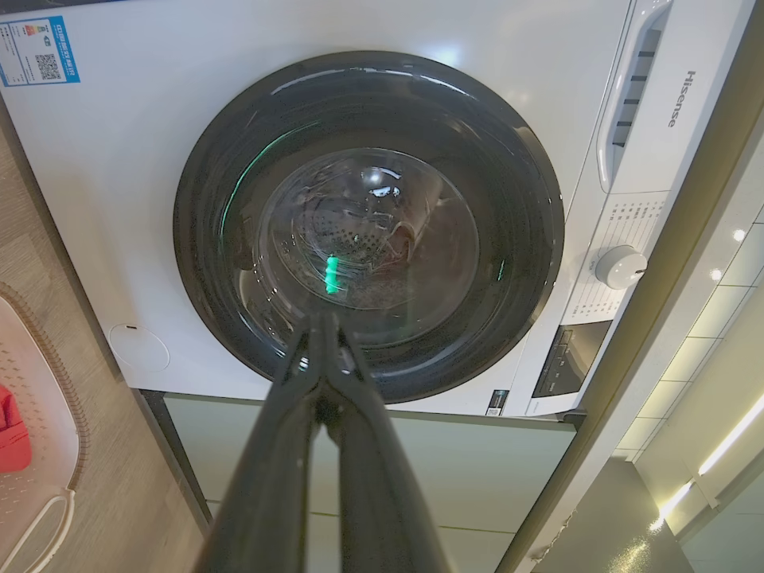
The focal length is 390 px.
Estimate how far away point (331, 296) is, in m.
0.579
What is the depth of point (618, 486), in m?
1.317
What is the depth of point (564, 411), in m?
0.660
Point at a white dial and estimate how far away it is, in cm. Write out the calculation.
Pixel: (620, 266)
Edge pixels: (606, 285), (634, 248)
Span in pixels = √((634 − 606)² + (285 − 248)²) = 46 px
True span ≈ 5.3 cm
Depth = focal length × true span / span in pixels = 390 × 5.3 / 46 = 44.9 cm
